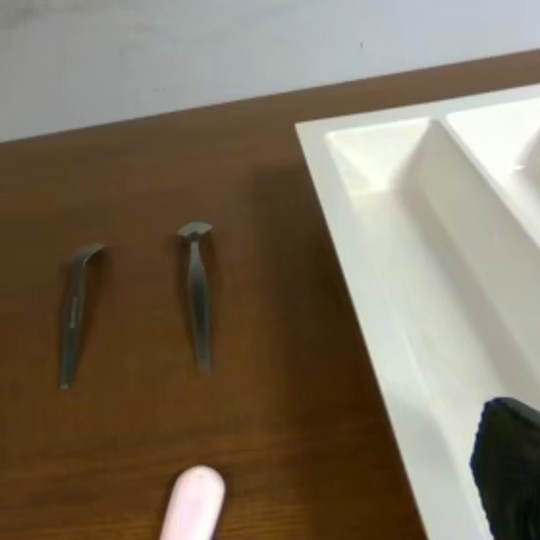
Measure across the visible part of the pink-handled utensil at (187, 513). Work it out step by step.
Actual span ≈ 1.9 cm
Endpoints: (169, 508), (215, 522)
Span in the image = √((215 − 169)² + (522 − 508)²) = 48 px
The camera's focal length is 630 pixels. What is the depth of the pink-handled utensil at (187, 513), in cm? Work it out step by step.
Distance = focal length × actual span / span in the image = 630 × 1.9 / 48 = 24.9 cm
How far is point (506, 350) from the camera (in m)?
0.300
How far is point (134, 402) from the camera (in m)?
0.316
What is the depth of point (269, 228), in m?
0.421
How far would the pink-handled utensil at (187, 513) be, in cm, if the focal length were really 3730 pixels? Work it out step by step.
Distance = focal length × actual span / span in the image = 3730 × 1.9 / 48 = 147.6 cm
